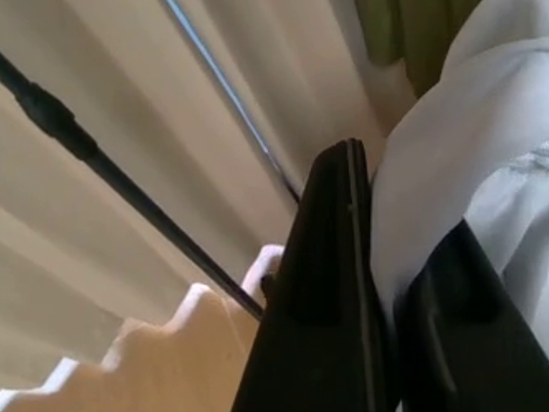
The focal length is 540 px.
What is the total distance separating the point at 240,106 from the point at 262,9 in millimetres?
157

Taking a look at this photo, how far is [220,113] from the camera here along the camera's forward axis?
886 millimetres

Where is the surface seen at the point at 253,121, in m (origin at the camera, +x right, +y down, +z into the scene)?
(-0.034, -0.145, 0.924)

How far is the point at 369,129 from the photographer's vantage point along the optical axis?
106.1cm

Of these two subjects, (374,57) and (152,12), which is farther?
(374,57)

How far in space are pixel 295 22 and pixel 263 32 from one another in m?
0.052

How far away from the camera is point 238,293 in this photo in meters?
0.919

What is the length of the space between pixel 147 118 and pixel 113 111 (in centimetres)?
7.2

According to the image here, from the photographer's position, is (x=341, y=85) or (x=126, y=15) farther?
(x=341, y=85)

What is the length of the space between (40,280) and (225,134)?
0.511 metres

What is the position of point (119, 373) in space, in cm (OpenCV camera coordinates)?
(-37.2, 40.5, 137.2)

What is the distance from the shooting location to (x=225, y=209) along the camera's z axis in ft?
3.818

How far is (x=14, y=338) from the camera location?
3.934 ft

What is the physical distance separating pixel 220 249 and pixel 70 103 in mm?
502

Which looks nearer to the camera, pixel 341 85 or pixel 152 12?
pixel 152 12

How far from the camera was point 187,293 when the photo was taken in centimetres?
134.3

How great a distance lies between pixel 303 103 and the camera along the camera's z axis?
3.270 feet

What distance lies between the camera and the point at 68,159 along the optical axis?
3.040ft

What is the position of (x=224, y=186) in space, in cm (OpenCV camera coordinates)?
(-10.0, -4.2, 110.3)

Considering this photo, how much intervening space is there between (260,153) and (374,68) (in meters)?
0.255

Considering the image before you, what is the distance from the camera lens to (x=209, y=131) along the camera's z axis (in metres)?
0.939
